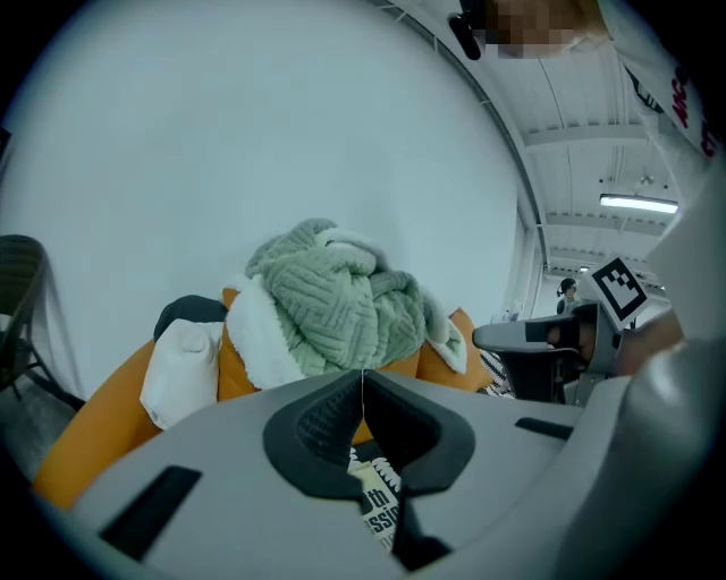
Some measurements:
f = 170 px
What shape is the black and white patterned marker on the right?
Square
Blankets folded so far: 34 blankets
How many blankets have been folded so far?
34 blankets
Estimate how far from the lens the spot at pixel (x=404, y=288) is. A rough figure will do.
About 42 centimeters.
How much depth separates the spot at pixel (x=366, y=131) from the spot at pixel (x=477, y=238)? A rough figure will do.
About 49 centimeters.
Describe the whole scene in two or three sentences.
A gripper with black-tipped jaws points toward an orange piece of furniture that looks like a sofa, with a rumpled green and white blanket heaped on it and white and dark cloth items to the left. Behind it is a plain pale wall, with a dark chair at the left edge. On the right, a person is partly visible near a second gripper carrying a black and white square marker, under a high ceiling with a strip light.
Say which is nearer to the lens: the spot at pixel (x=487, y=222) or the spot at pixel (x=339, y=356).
The spot at pixel (x=339, y=356).
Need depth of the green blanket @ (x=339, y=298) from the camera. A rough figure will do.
About 28 centimeters.
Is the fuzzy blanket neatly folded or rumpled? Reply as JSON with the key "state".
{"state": "rumpled"}
